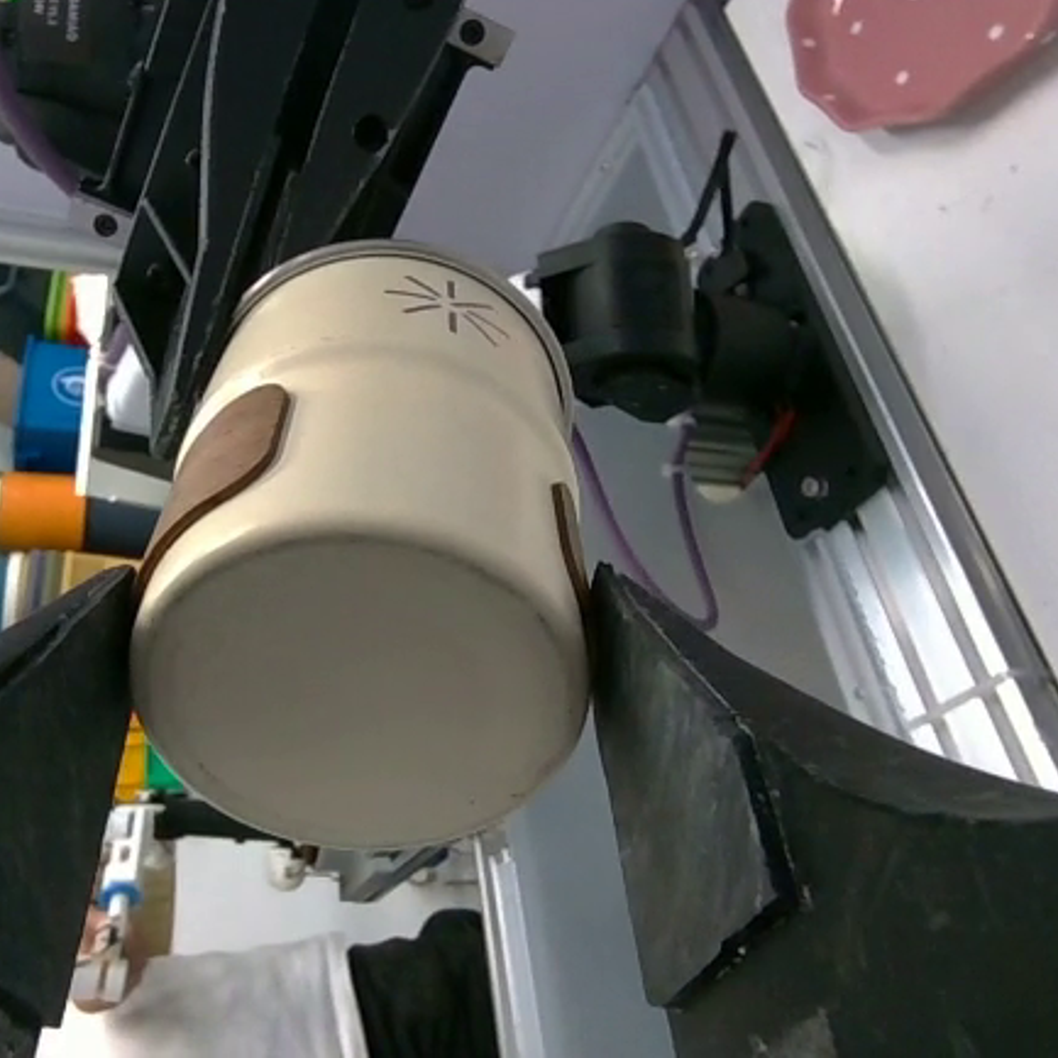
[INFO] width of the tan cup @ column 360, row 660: 5.9 centimetres
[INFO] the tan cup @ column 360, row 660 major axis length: 10.3 centimetres
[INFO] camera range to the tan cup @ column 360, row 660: 12.4 centimetres
